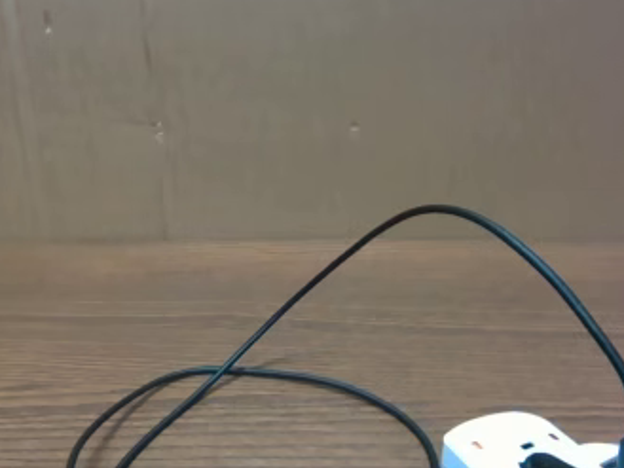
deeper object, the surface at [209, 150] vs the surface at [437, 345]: the surface at [209, 150]
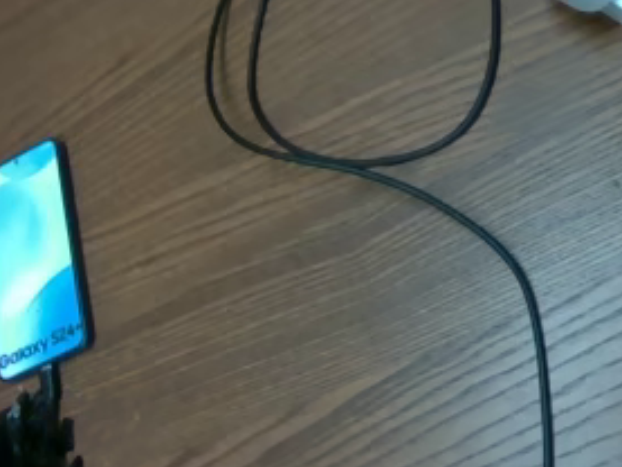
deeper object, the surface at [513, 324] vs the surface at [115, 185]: the surface at [115, 185]
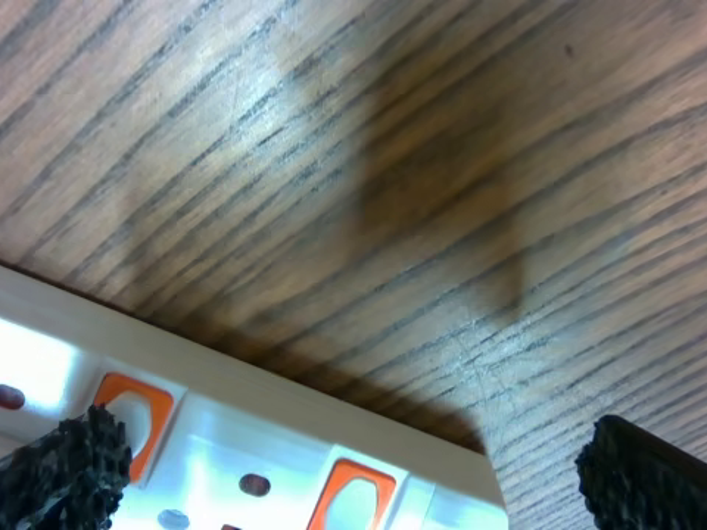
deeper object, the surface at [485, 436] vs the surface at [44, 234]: the surface at [485, 436]
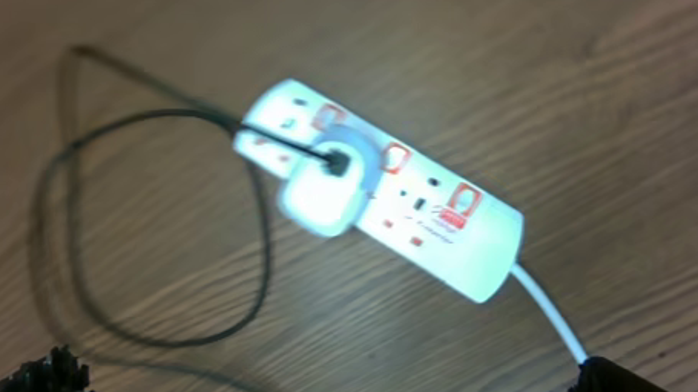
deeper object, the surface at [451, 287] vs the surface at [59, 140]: the surface at [59, 140]
